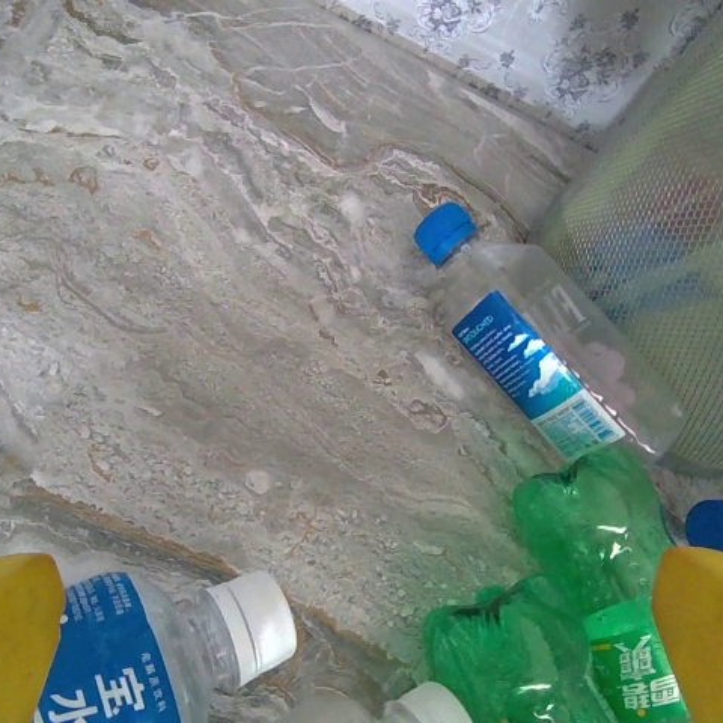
To push the white-capped bottle at pixel [166, 645] toward the green bottle at pixel [565, 543], should I put my hand on the right or left side of the white-capped bottle at pixel [166, 645], as seen from the camera?
A) right B) left
B
If a robot asked for the leftmost of the white-capped bottle at pixel [166, 645] and the green bottle at pixel [565, 543] picked the white-capped bottle at pixel [166, 645], did it make a mistake?
A) no B) yes
A
If the white-capped bottle at pixel [166, 645] and the green bottle at pixel [565, 543] were towed in a line straight toward the camera, would the white-capped bottle at pixel [166, 645] be in front?
A) no B) yes
B
